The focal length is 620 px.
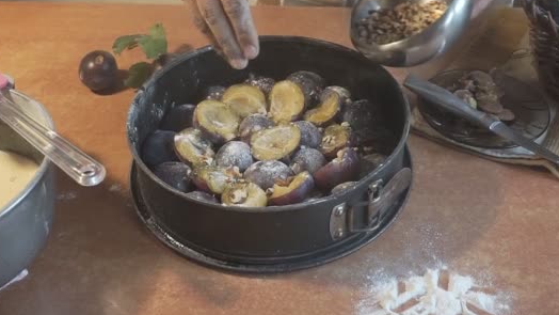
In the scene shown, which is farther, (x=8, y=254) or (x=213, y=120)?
(x=213, y=120)

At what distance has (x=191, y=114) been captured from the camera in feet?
2.99

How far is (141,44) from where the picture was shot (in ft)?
3.46

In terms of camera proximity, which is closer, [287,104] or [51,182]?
[51,182]

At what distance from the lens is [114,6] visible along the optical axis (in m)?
1.28

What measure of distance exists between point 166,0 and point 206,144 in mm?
1124

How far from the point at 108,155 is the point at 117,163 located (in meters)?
0.03

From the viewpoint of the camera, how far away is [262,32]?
117 cm

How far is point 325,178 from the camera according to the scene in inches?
30.5

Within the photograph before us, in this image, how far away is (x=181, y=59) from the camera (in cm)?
91

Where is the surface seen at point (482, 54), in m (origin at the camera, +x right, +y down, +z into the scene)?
(0.35, -0.18, 1.07)

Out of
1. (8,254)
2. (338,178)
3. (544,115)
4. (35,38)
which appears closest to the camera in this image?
(8,254)

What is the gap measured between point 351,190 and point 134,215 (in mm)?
307

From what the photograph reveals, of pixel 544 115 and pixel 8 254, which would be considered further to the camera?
pixel 544 115

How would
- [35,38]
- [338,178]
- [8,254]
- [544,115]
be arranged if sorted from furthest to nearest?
[35,38], [544,115], [338,178], [8,254]

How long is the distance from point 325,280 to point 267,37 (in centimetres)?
40

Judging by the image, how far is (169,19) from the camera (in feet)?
4.02

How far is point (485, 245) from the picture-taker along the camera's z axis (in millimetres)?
763

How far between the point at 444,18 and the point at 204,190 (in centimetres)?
38

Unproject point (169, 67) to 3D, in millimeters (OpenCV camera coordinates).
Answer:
(-159, -129, 897)

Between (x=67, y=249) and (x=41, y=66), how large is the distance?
0.46m

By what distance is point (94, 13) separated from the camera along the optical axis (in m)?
1.26

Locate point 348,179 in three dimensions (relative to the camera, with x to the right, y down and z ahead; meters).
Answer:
(0.09, 0.03, 0.78)
